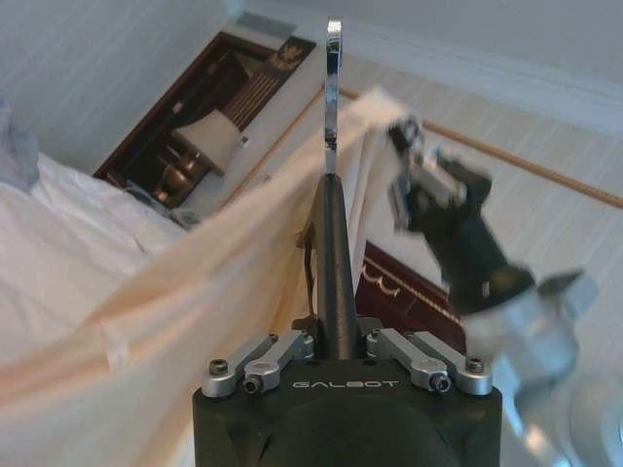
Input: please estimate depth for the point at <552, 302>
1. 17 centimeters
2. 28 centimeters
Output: 2. 28 centimeters
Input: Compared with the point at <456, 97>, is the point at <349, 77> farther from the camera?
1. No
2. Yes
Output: 2. Yes
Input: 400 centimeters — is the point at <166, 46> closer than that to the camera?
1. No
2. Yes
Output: 2. Yes
